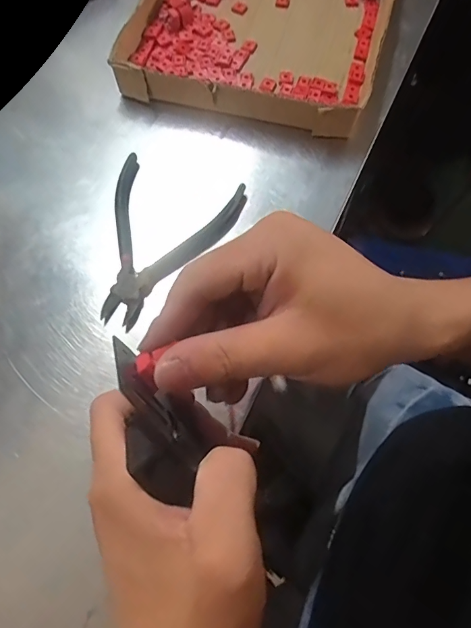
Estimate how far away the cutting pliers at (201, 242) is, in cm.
33.8
